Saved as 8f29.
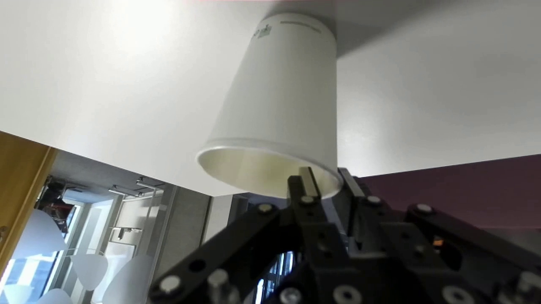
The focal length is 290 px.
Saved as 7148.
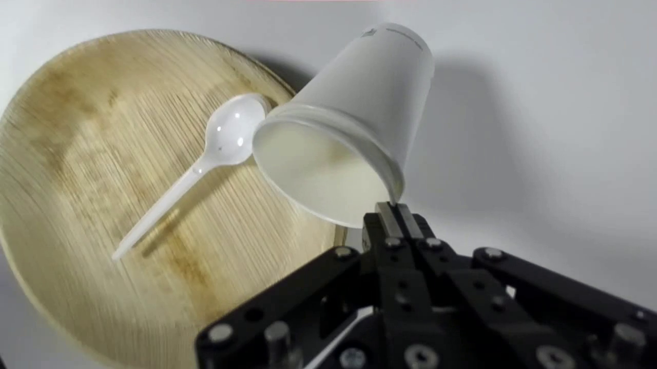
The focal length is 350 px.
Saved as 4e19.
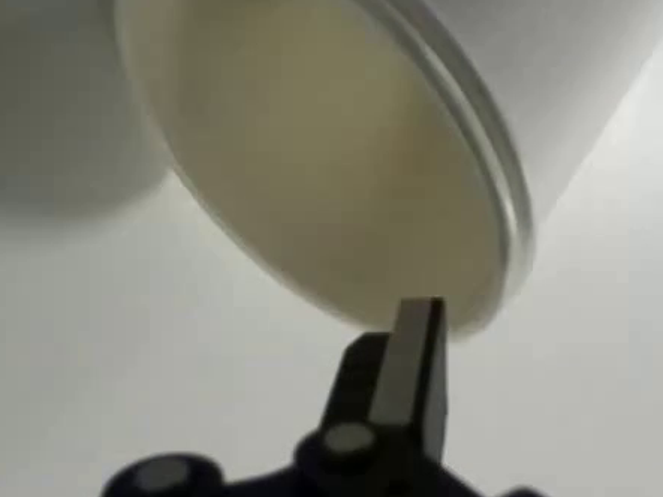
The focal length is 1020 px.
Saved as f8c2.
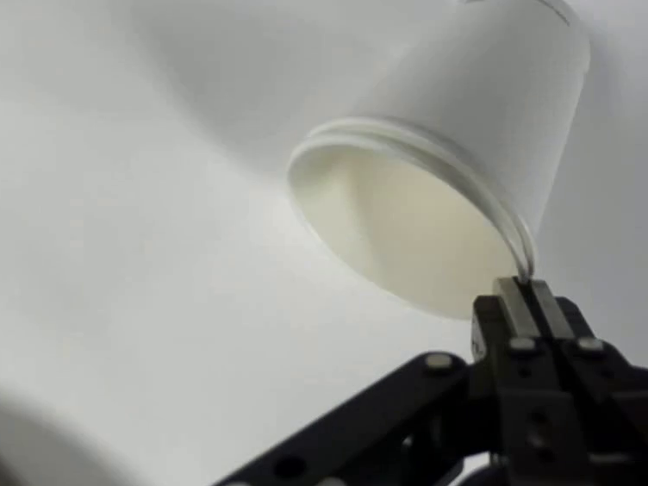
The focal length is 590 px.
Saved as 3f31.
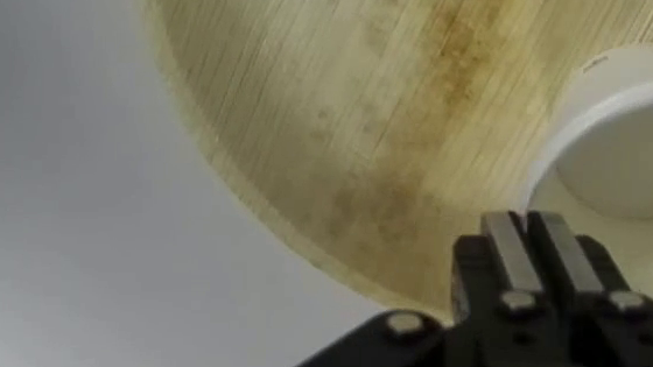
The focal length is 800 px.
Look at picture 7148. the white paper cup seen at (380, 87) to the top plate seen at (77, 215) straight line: 9.9 inches
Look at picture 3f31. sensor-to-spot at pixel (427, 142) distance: 10.2 inches
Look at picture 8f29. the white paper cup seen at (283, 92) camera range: 5.5 inches
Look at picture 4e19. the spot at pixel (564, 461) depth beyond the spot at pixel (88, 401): 6.2 inches
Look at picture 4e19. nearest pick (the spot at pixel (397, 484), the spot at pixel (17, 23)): the spot at pixel (397, 484)
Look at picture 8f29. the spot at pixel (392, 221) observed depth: 4.4 inches
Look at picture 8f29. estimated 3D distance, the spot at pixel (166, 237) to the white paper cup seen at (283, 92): 138.4 inches
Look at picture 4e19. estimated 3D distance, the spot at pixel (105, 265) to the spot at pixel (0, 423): 1.3 inches
